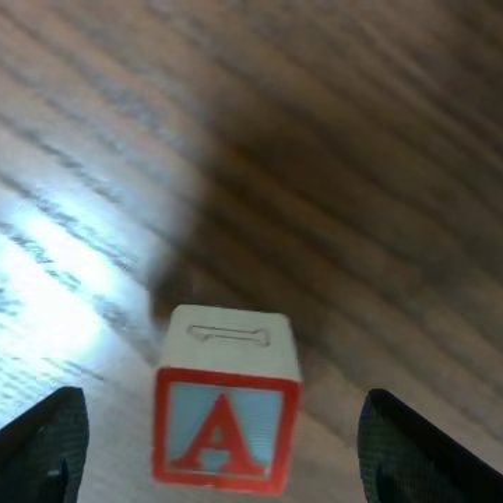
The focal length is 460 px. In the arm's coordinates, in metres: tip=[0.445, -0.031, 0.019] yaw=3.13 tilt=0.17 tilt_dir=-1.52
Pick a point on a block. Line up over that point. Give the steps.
Block: pixel (228, 414)
Going straight down, the gripper lands at: (214, 412)
Gap right in the image: about 0.003 m
Gap up in the image: about 0.001 m
Image right, in the arm's axes = (cos(yaw), sin(yaw)) = (cos(3.13), sin(3.13)) = (-1.000, 0.012)
Image up, in the arm's axes = (-sin(yaw), cos(yaw)) = (-0.012, -1.000)
Move = gap right * image right + gap up * image up = 0.003 * (-1.000, 0.012) + 0.001 * (-0.012, -1.000) = (-0.003, -0.001) m
Goal = tip + move = (0.445, -0.031) + (-0.003, -0.001) = (0.442, -0.032) m
Length of the move = sqrt((-0.003)^2 + (-0.001)^2) = 0.003 m
Lined up before moving (within 0.02 m)? 0.003 < 0.02, so yes
